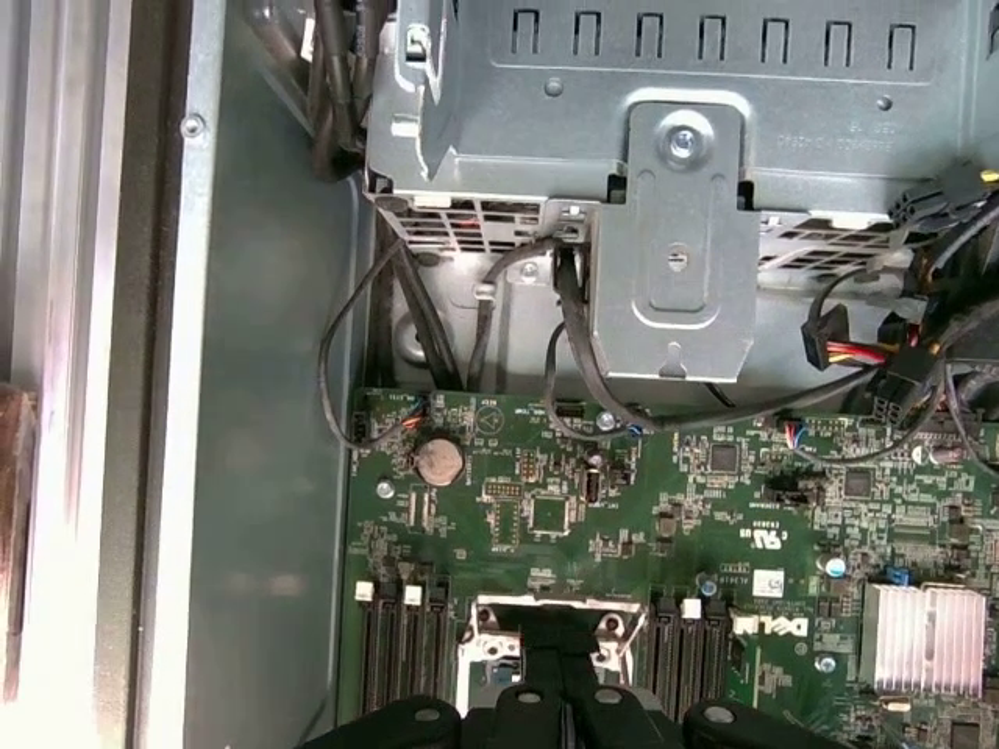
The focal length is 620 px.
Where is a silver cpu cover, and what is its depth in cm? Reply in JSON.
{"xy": [924, 635], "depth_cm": 25.4}
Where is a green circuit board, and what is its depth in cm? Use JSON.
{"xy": [681, 511], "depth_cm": 26.6}
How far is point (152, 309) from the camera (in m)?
0.12
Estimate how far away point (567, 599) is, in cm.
26.8
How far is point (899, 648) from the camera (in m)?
0.25
